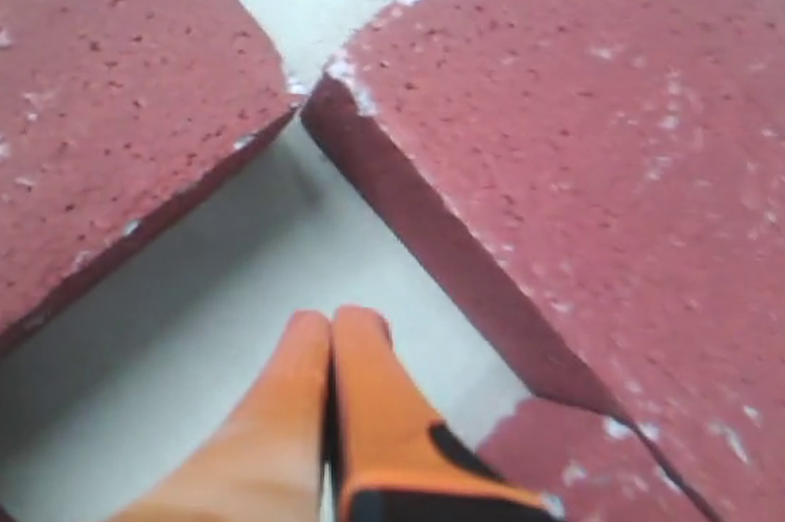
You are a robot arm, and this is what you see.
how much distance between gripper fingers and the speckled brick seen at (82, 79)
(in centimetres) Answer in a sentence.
The speckled brick seen at (82, 79) is 7.2 centimeters away.
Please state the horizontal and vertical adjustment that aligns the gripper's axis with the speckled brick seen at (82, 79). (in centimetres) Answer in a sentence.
The alignment correction needed for the speckled brick seen at (82, 79) in the gripper frame is 4.8 centimeters left and 4.3 centimeters up.
